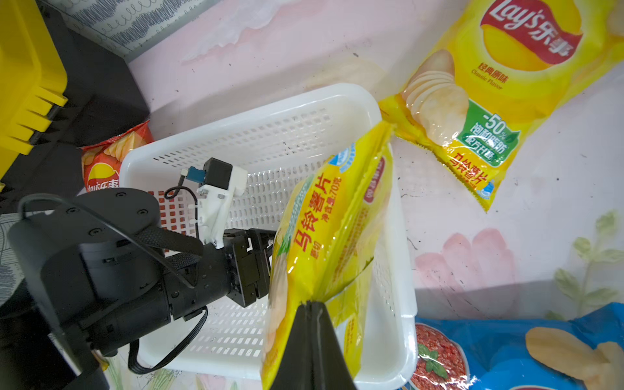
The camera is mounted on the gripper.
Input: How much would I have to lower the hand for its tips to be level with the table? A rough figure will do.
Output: 0.22m.
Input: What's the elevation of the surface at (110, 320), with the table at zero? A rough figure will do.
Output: 0.20m.
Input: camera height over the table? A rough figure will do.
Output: 0.31m.
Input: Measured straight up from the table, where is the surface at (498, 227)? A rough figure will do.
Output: 0.00m.
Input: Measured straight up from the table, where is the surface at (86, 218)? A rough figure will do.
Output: 0.22m.
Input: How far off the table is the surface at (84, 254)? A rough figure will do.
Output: 0.23m.
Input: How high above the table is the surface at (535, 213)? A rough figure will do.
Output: 0.00m.
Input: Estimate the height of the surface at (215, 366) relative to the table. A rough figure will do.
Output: 0.11m.
